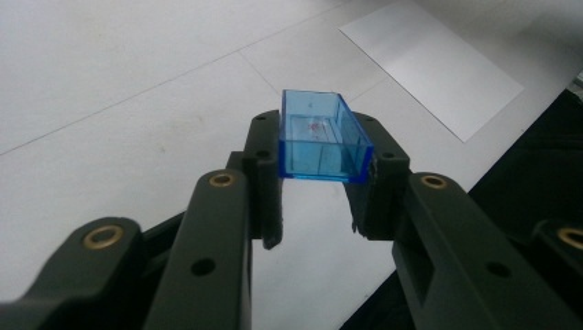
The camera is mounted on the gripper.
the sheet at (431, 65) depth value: 10.6 in
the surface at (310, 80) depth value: 9.4 in
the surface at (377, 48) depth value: 10.6 in
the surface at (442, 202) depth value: 2.9 in
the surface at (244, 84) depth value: 9.0 in
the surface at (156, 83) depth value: 8.5 in
